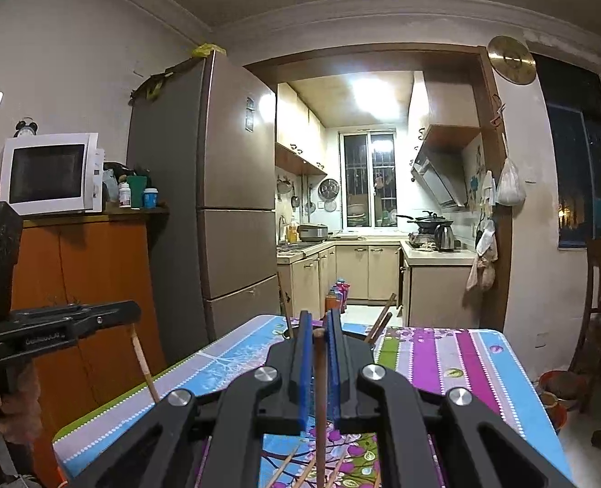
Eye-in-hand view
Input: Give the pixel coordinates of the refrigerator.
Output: column 228, row 206
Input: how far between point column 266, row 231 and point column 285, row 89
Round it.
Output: 154 cm
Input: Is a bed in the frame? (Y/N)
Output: N
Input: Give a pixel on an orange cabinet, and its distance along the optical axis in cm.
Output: column 91, row 297, 75 cm
